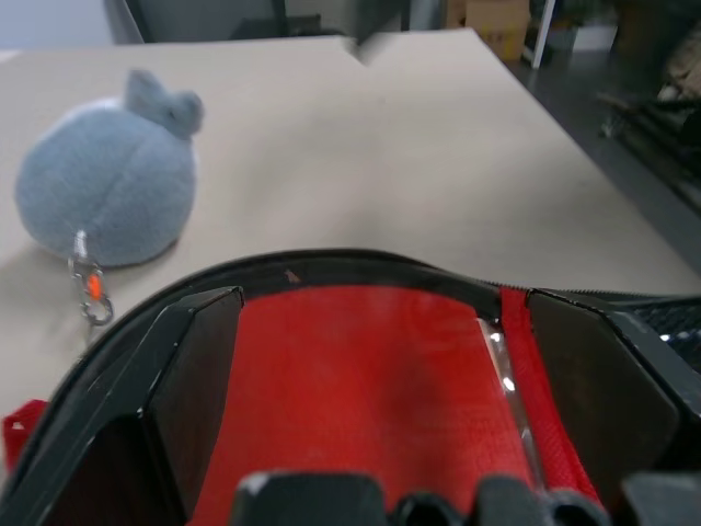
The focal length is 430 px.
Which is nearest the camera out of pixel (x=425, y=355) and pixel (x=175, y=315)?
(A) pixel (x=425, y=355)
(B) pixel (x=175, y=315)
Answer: (B) pixel (x=175, y=315)
